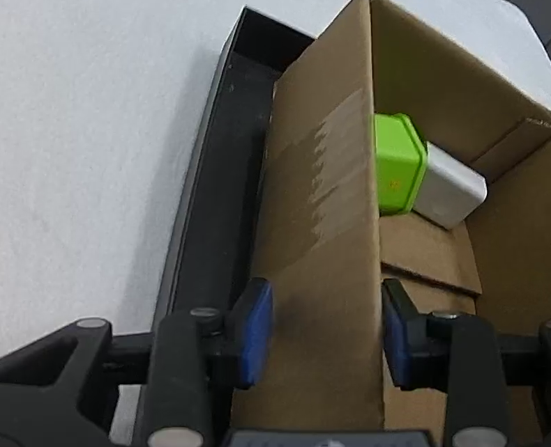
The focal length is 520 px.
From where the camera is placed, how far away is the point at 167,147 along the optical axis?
25.4cm

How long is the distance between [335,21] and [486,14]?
49.1 cm

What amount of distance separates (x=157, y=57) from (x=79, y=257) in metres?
0.137

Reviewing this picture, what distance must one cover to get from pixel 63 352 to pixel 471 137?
25.3 cm

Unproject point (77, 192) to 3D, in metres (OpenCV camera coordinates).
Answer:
(-0.088, -0.012, 0.218)

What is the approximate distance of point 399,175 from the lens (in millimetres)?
239

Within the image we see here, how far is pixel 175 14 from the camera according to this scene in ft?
1.025

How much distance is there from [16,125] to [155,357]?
17.7cm

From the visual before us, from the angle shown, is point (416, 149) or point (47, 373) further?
point (416, 149)

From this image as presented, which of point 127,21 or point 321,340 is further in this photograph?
point 127,21

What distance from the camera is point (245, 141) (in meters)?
0.275

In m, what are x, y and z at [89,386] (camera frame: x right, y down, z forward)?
(-0.031, 0.028, 0.080)

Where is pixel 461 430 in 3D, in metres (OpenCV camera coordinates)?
(0.024, 0.029, 0.064)

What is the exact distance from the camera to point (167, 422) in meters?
0.068

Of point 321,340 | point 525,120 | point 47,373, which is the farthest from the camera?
point 525,120

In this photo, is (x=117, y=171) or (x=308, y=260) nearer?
(x=308, y=260)

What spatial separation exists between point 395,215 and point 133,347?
205 mm

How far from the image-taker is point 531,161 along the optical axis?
0.279 metres

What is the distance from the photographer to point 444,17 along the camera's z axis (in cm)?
52.3

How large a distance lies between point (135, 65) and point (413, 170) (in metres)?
0.160

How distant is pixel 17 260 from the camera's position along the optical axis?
0.189 meters

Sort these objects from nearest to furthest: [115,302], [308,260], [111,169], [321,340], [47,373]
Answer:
1. [47,373]
2. [321,340]
3. [308,260]
4. [115,302]
5. [111,169]

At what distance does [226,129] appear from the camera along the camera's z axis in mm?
273
